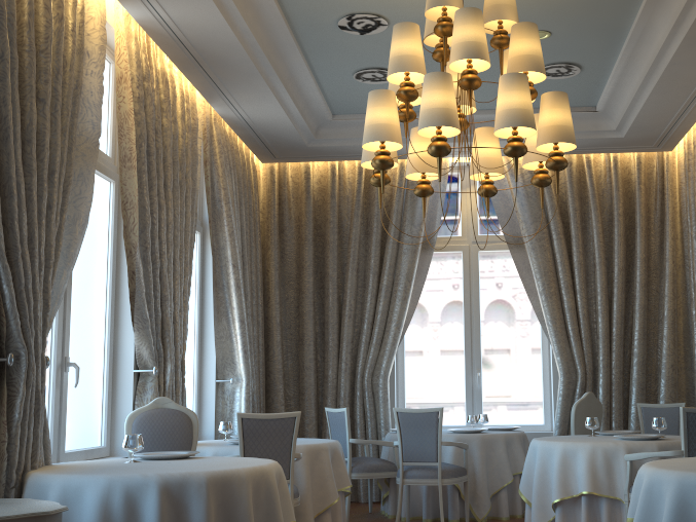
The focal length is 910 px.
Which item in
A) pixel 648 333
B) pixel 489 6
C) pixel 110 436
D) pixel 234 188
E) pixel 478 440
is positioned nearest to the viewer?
pixel 489 6

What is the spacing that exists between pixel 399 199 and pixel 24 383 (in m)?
6.45

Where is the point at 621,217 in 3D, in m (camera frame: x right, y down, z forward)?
(3.23, -0.52, 10.58)

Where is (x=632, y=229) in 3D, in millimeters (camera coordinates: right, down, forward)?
(3426, -378, 10767)

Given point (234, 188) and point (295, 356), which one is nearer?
point (234, 188)

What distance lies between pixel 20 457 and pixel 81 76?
2583 millimetres

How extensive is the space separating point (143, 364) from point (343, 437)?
247 centimetres

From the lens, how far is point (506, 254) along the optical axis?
57.7 ft

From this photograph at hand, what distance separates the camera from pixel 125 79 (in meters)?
7.08

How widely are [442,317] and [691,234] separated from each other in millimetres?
7946

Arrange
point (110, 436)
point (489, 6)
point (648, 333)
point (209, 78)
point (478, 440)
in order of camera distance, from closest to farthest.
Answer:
point (489, 6), point (110, 436), point (209, 78), point (478, 440), point (648, 333)

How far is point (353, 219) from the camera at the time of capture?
10996mm

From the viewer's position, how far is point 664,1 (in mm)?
7024

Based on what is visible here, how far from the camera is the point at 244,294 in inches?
378

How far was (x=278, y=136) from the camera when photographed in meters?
10.1

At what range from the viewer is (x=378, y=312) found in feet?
35.2

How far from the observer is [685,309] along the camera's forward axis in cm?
1054

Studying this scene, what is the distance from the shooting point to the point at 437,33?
19.3 feet

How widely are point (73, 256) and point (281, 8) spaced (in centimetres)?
273

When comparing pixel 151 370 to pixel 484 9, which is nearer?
pixel 484 9

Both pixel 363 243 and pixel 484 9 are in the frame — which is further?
pixel 363 243

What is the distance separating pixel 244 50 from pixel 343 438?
3.89 metres

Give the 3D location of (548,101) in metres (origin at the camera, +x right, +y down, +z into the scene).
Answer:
(1.28, -1.02, 5.73)
